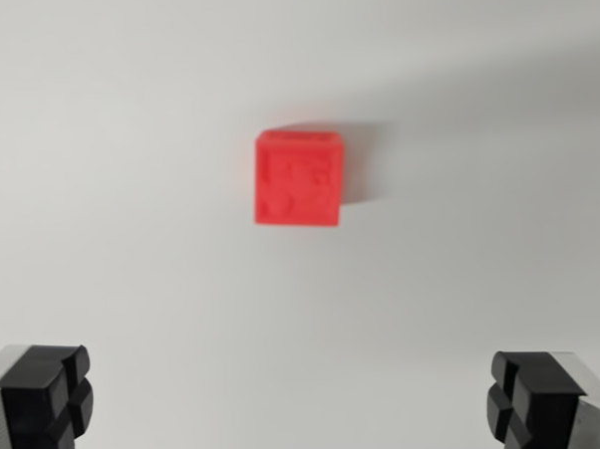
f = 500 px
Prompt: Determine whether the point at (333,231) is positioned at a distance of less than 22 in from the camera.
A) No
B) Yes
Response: B) Yes

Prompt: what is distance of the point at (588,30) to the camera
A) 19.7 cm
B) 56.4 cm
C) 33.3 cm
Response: C) 33.3 cm

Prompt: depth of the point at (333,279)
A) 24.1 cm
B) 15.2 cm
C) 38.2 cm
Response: C) 38.2 cm

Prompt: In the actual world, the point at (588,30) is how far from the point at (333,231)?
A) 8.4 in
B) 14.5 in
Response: A) 8.4 in

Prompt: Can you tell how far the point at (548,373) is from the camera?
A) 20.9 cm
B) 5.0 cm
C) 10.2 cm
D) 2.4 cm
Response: C) 10.2 cm

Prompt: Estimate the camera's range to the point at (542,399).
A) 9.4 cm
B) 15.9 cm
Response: A) 9.4 cm

